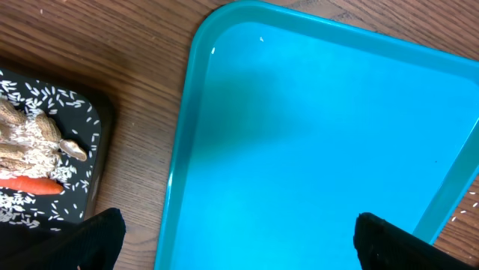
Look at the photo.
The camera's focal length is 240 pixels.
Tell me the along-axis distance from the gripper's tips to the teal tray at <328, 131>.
14.6 centimeters

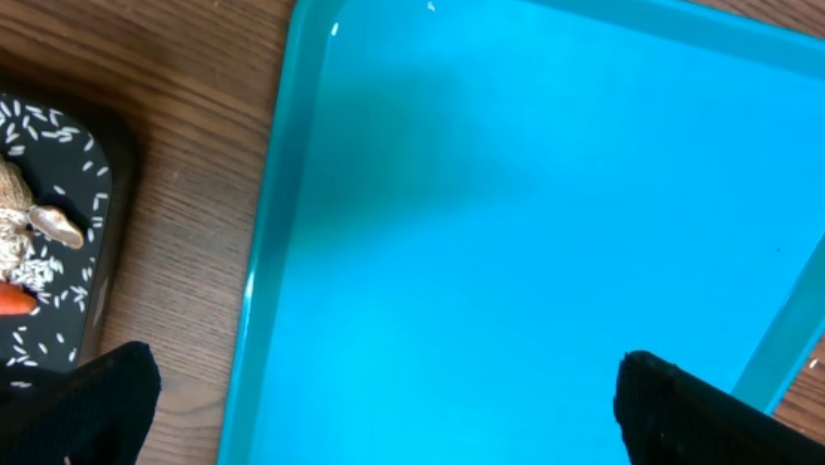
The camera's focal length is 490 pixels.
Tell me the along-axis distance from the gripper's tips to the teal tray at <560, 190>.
14.6 centimeters

